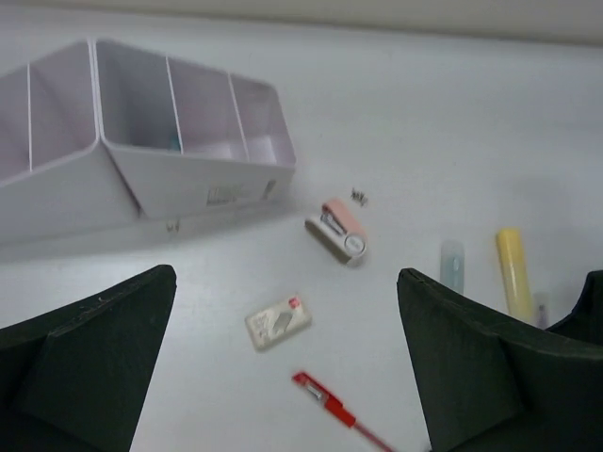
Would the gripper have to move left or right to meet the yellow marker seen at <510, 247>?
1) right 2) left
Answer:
1) right
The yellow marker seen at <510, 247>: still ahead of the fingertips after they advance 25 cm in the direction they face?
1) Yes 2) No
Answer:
2) No
